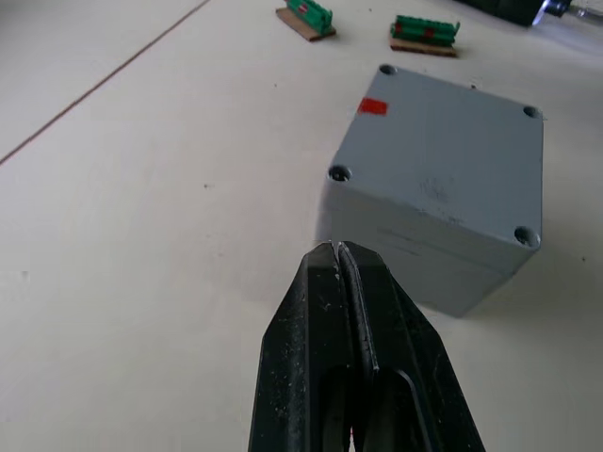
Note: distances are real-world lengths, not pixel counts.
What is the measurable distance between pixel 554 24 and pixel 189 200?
338 millimetres

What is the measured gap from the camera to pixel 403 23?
0.27 m

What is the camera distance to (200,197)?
181mm

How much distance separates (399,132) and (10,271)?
0.17 meters

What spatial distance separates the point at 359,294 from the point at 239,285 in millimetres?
96

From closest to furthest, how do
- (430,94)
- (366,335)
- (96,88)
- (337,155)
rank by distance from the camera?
(366,335), (337,155), (430,94), (96,88)

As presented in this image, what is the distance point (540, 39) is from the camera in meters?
0.30

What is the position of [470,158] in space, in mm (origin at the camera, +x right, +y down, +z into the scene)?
(61, -24, 134)

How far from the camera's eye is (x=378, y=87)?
15.6 centimetres

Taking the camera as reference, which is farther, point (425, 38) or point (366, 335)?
point (425, 38)

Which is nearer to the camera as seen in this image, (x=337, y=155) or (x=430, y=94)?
(x=337, y=155)

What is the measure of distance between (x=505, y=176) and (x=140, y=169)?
6.44 inches

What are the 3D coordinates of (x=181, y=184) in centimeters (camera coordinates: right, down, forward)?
(-6.0, -2.0, 18.4)

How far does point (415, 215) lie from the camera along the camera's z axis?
120 mm

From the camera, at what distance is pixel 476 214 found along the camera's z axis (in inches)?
4.73

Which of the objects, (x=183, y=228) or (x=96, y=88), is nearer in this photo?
(x=183, y=228)

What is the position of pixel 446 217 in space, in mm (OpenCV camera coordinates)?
(46, -2, 118)

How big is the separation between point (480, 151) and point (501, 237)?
38 millimetres

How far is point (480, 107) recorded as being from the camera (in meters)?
0.15

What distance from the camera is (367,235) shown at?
0.445ft

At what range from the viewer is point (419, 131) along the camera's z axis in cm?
14.0

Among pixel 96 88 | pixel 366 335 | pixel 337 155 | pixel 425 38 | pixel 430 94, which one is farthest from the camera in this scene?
pixel 425 38

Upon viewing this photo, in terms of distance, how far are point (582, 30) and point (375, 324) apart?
378mm
